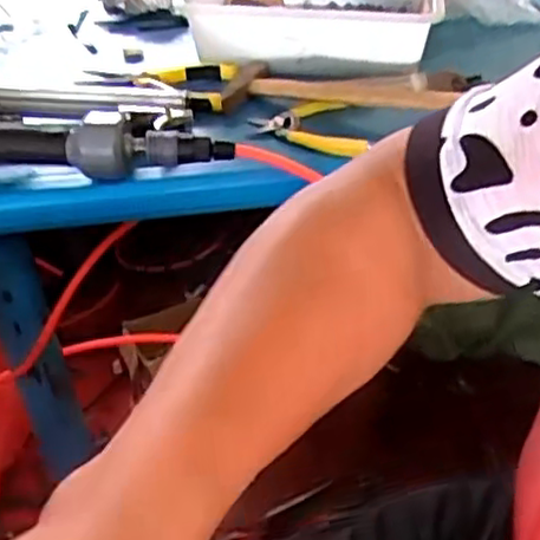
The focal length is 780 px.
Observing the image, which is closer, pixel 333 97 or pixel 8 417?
pixel 333 97

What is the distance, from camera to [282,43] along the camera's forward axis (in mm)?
787

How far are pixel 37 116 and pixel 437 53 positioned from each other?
0.434 meters

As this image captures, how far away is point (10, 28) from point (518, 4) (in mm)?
607

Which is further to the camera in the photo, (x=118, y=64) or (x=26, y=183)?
(x=118, y=64)

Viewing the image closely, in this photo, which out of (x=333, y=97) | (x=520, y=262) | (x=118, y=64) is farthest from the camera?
(x=118, y=64)

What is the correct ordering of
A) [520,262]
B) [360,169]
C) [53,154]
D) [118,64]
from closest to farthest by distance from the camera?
[520,262], [360,169], [53,154], [118,64]

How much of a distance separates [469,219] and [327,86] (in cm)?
50.5

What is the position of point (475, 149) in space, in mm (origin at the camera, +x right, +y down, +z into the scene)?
(77, -45, 287)

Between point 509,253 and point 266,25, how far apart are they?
550 millimetres

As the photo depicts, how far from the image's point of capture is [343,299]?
0.963 feet

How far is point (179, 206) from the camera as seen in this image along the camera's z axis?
679mm

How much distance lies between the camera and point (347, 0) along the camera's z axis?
3.039 ft

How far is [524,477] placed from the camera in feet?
0.962

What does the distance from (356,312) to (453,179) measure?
0.063 m

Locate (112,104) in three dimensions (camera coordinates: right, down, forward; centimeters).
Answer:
(-14.5, -15.3, 72.8)

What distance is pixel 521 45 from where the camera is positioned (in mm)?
917

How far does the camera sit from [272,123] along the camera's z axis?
739mm

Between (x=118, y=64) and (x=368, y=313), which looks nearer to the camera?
(x=368, y=313)

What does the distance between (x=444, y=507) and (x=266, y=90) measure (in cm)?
45.8

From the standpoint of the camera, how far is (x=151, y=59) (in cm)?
83.6

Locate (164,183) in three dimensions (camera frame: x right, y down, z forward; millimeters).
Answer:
(-89, -74, 669)

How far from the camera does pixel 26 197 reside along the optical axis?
656 mm
